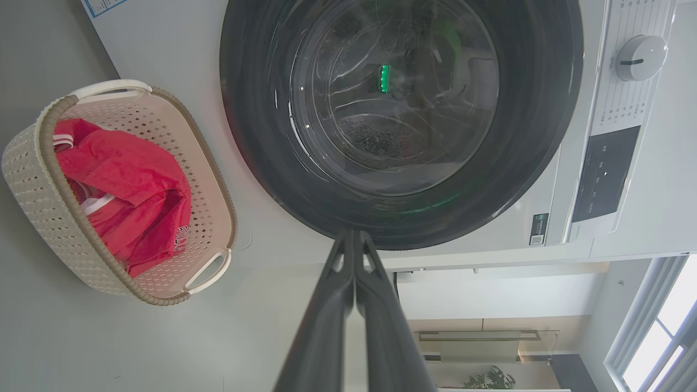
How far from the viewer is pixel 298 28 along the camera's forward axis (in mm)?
355

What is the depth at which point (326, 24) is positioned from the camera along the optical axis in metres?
0.363

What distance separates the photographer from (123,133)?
1.111 ft

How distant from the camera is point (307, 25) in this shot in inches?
14.02

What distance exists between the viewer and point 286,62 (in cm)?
37.9

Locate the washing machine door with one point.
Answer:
(392,108)

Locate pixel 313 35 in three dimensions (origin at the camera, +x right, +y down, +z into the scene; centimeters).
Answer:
(-5.3, -24.6, 36.9)

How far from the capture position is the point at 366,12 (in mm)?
360

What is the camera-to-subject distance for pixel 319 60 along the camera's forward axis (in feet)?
1.289

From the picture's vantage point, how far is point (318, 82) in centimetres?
41.1

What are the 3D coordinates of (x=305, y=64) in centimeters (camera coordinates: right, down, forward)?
(-6.8, -21.6, 39.1)
